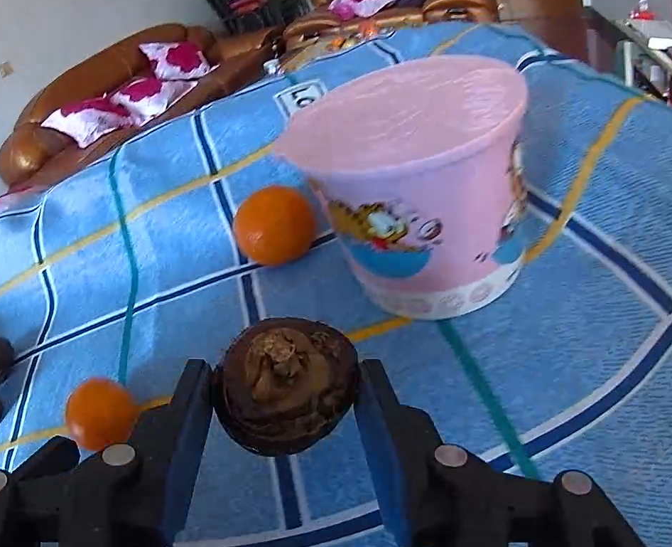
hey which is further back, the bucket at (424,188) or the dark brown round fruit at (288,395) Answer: The bucket.
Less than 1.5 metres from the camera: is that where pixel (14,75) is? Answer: No.
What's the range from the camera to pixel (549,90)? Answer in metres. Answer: 0.201 metres.
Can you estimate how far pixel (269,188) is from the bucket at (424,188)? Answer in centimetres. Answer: 12.3 centimetres.
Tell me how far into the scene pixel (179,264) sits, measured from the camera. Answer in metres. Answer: 0.268 metres.
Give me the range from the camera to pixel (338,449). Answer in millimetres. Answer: 151 millimetres.
